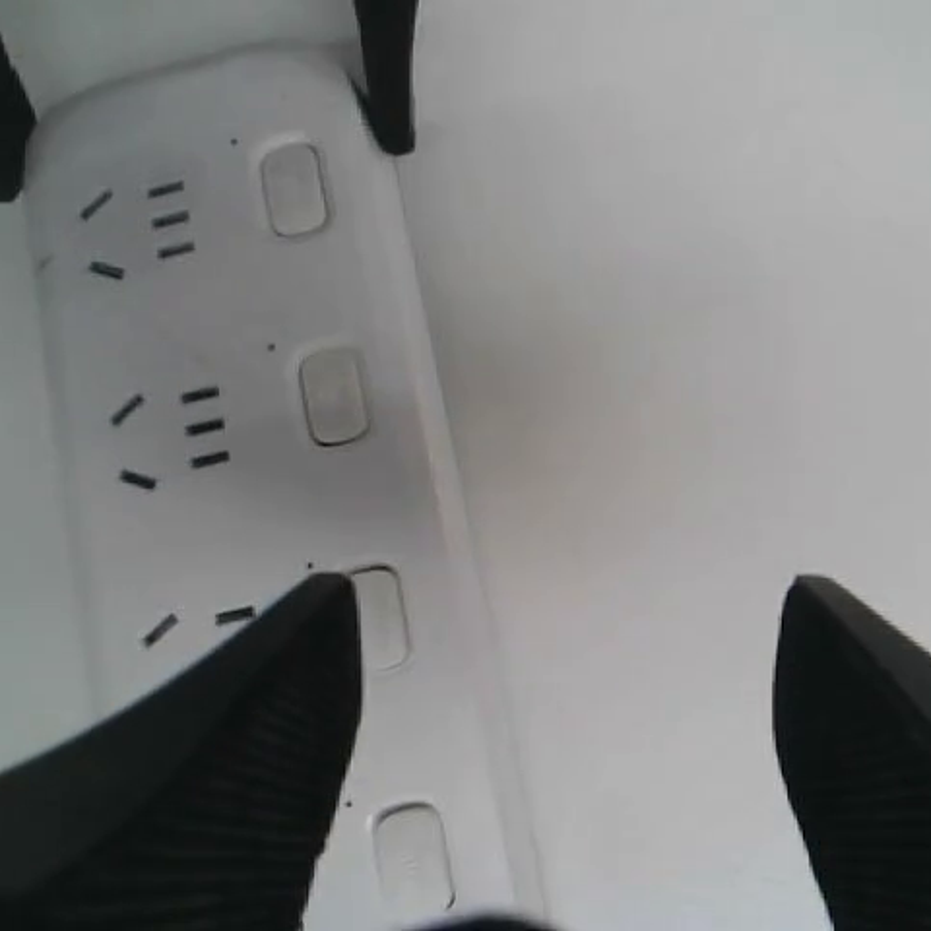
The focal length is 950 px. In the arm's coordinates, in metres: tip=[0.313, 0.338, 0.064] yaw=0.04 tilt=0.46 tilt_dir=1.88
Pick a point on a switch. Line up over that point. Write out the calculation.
Switch: pixel (334, 402)
Going straight down, the gripper lands at: (604, 623)
Gap right in the picture ≈ -0.049 m
Gap up in the picture ≈ 0.043 m
Picture right, in the arm's axes = (cos(yaw), sin(yaw)) = (cos(0.04), sin(0.04)) = (0.999, 0.040)
Picture up, in the arm's axes = (-sin(yaw), cos(yaw)) = (-0.040, 0.999)
Move = gap right · picture right + gap up · picture up = -0.049 · (0.999, 0.040) + 0.043 · (-0.040, 0.999) = (-0.051, 0.041) m
New position = tip + move = (0.313, 0.338) + (-0.051, 0.041) = (0.262, 0.379) m
Distance to move = √((-0.051)² + 0.041²) = 0.065 m
Lined up to begin with (within 0.02 m)? 0.065 ≥ 0.02, so no
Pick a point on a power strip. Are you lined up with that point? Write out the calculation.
Power strip: pixel (253, 427)
Going straight down, the gripper lands at: (604, 623)
Gap right in the picture ≈ -0.066 m
Gap up in the picture ≈ 0.039 m
Picture right, in the arm's axes = (cos(yaw), sin(yaw)) = (cos(0.04), sin(0.04)) = (0.999, 0.040)
Picture up, in the arm's axes = (-sin(yaw), cos(yaw)) = (-0.040, 0.999)
Move = gap right · picture right + gap up · picture up = -0.066 · (0.999, 0.040) + 0.039 · (-0.040, 0.999) = (-0.067, 0.036) m
New position = tip + move = (0.313, 0.338) + (-0.067, 0.036) = (0.246, 0.374) m
Distance to move = √((-0.067)² + 0.036²) = 0.076 m
Lined up (within 0.02 m)? 0.076 ≥ 0.02, so no
